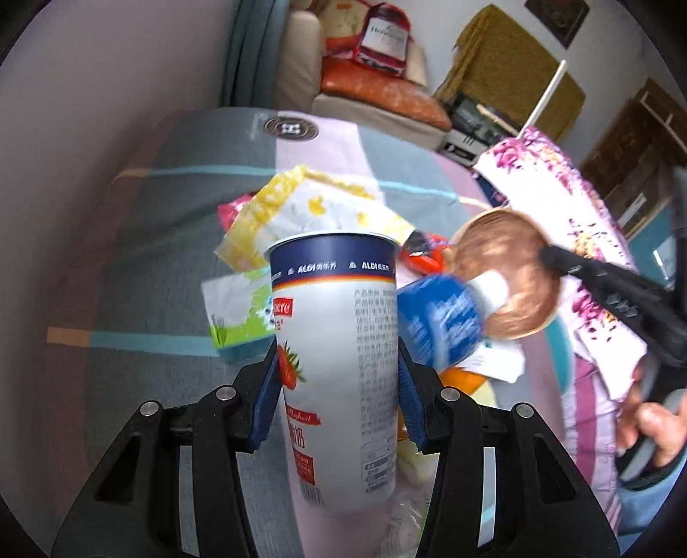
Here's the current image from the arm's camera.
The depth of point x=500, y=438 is 2.4 in.
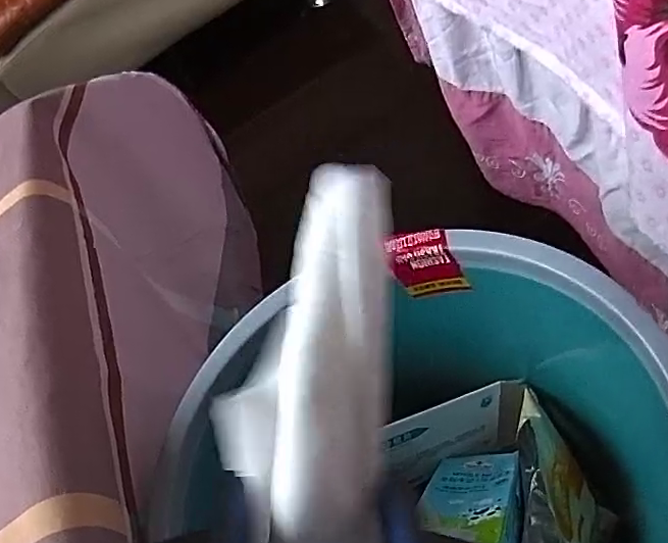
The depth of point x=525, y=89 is 17.1 in.
